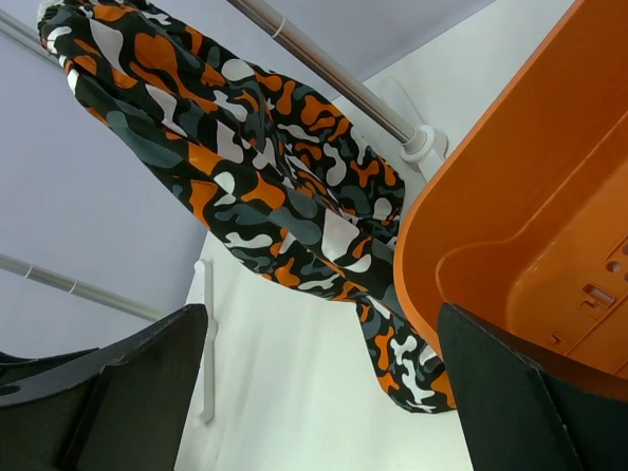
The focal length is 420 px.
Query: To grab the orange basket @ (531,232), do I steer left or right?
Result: right
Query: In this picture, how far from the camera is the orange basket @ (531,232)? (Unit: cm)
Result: 35.4
